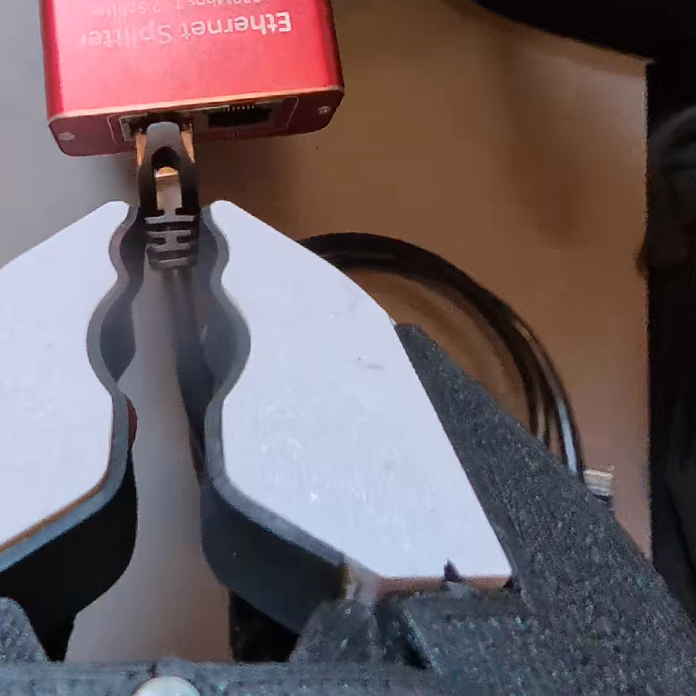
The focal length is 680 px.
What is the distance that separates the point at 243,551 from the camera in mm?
74

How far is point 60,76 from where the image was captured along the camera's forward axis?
0.376 feet

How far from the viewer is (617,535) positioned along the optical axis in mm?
80

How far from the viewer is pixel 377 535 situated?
0.07m

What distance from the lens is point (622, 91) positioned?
1.033 feet

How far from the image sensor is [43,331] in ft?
0.28

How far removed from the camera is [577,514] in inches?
3.20

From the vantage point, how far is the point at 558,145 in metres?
0.29

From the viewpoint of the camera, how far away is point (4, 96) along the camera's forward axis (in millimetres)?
160

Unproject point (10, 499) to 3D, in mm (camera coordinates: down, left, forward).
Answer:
(16, 35, 66)
